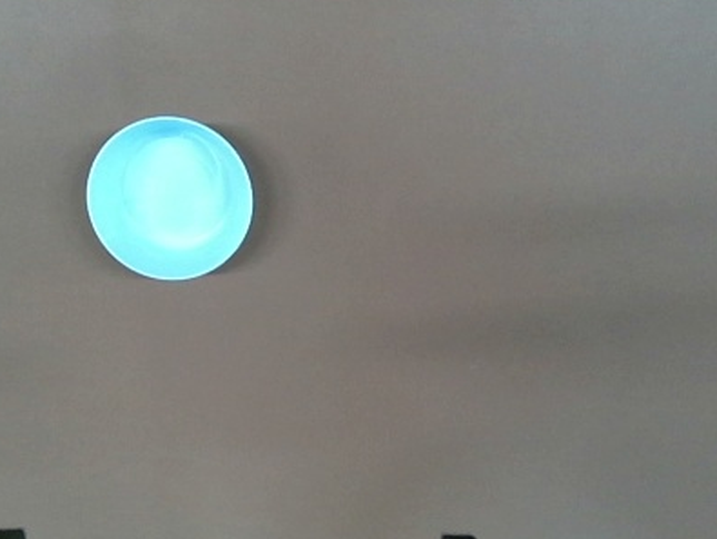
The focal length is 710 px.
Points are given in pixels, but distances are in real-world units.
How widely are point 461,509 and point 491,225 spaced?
0.876 feet

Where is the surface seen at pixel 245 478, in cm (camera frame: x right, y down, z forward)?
(-10.2, 18.8, 61.7)

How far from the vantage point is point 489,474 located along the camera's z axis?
64.7 cm

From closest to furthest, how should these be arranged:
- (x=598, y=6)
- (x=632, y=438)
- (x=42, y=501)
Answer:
(x=598, y=6) → (x=42, y=501) → (x=632, y=438)

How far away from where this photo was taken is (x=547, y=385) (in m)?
0.629

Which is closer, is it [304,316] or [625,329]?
[304,316]

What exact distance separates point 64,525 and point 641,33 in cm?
63.2

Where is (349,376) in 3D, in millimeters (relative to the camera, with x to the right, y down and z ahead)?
(-9, 92, 602)

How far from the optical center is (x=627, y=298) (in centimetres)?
61.4

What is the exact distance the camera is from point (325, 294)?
0.579m

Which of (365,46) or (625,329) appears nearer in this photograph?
(365,46)

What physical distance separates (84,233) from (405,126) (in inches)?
10.43

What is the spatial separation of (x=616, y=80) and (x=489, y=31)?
10.7cm

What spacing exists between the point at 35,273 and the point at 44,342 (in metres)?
0.060

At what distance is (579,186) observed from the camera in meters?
0.581

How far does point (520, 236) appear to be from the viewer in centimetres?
58.7

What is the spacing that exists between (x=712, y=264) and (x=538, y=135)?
0.191m

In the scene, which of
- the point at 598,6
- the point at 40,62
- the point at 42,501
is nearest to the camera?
the point at 40,62

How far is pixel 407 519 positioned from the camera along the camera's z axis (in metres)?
0.650

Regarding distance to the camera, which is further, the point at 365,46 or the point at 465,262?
the point at 465,262

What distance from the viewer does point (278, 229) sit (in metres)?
0.559

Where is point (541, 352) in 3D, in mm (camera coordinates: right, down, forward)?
(155, 72, 619)

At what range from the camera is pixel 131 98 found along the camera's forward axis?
0.517 meters
